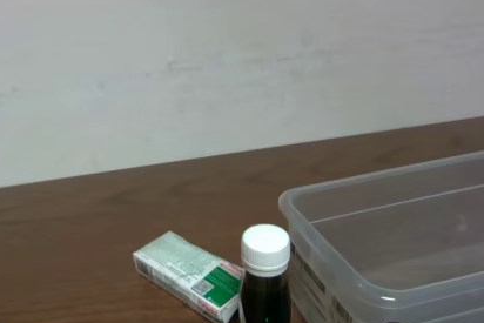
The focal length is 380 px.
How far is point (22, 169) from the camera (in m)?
0.599
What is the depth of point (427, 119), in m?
0.654
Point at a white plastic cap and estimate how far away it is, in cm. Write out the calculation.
Location: (266, 242)
Opposite edges: (265, 224), (265, 276)
Apparent size = 276 - 224 = 52 px
Physical size ≈ 3.2 cm
Depth = focal length * physical size / apparent size = 380 * 3.2 / 52 = 23.4 cm
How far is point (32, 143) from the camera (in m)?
0.581
